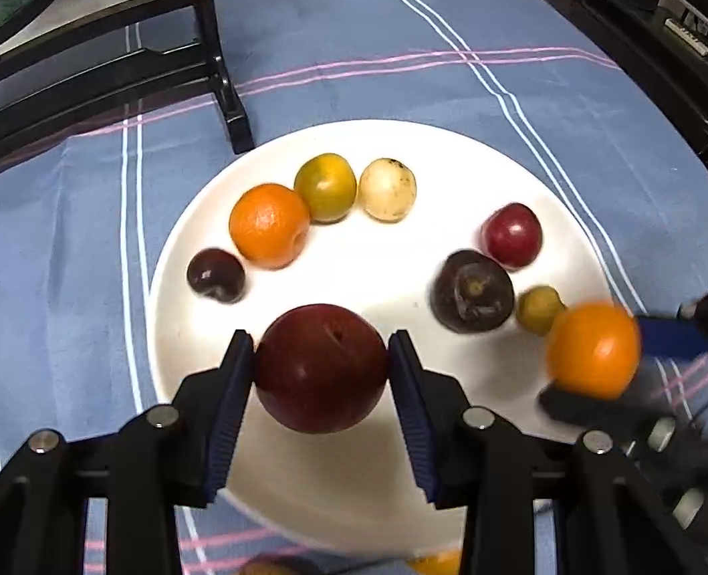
Report the depth value at the white plate near <373, 506>. Use centimeters. The scene depth at the white plate near <373, 506> is 17.6cm.
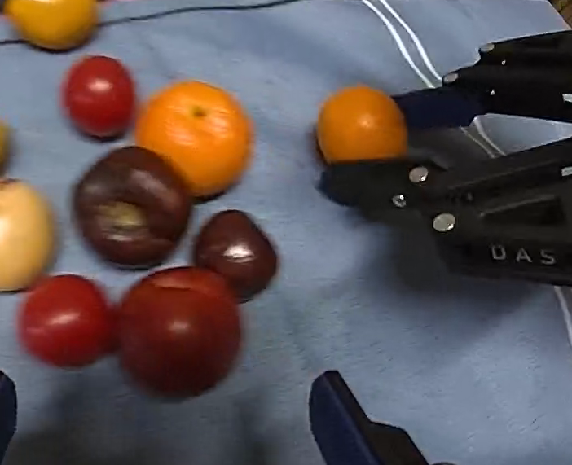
Report the depth value at the spot at pixel <323, 217>. Use centimeters. The scene depth at the spot at pixel <323, 217> is 21.1cm.
